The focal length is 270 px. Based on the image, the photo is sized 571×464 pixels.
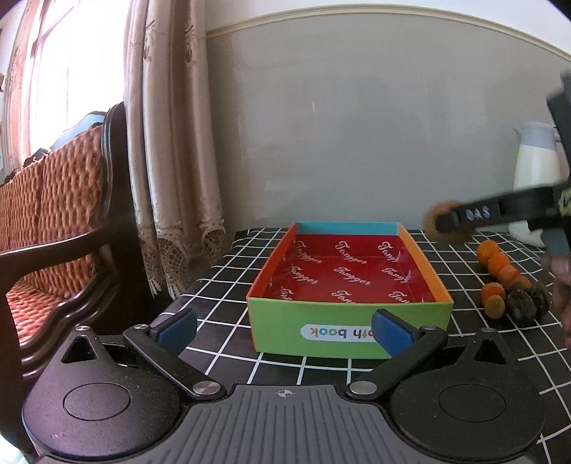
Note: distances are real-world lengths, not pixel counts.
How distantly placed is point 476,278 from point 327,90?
48.7 cm

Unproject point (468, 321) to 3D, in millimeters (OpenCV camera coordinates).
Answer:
(201, 82, 234)

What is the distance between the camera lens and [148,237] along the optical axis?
0.56 metres

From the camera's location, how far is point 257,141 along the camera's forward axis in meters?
0.60

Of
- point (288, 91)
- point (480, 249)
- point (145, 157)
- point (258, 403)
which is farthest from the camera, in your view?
point (288, 91)

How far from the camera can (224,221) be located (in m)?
0.69

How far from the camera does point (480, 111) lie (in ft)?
1.43

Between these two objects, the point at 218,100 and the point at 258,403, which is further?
the point at 218,100

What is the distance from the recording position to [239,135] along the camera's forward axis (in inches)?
24.00

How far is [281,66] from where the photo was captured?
531mm

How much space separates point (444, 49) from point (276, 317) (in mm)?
675

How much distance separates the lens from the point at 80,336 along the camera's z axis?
7.2 centimetres

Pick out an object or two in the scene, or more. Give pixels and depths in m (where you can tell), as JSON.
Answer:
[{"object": "curtain", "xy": [171, 161], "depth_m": 0.538}, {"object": "woven cushion", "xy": [53, 221]}, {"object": "white grid", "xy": [228, 271], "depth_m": 0.403}]

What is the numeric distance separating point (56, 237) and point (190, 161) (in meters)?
0.55

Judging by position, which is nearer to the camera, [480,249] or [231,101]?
[480,249]

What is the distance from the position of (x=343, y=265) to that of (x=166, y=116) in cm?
48.3

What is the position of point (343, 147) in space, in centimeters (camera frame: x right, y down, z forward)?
(12.8, -22.1, 55.8)

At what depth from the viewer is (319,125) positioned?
21.93 inches
